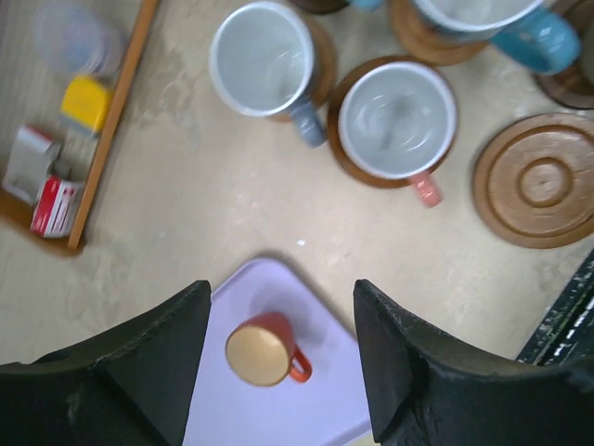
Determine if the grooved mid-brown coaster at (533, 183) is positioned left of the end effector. Nope.
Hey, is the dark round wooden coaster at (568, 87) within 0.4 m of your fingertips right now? Yep.
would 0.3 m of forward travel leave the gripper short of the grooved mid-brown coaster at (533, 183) Nope.
